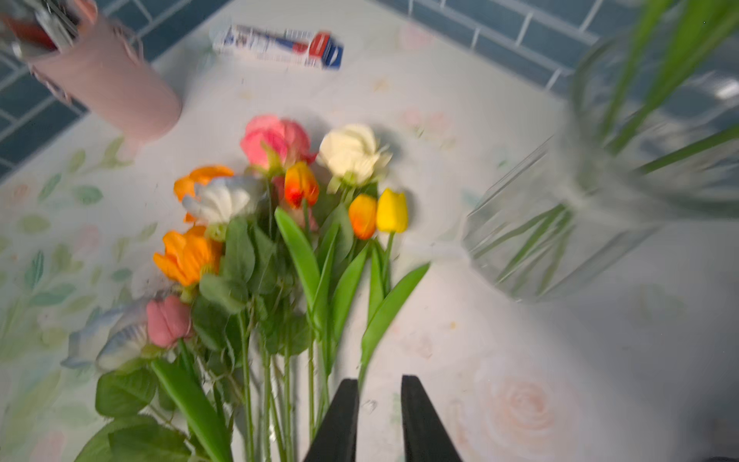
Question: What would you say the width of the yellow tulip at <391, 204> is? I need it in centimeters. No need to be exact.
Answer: roughly 3 cm

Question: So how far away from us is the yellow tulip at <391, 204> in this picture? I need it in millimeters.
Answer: roughly 255 mm

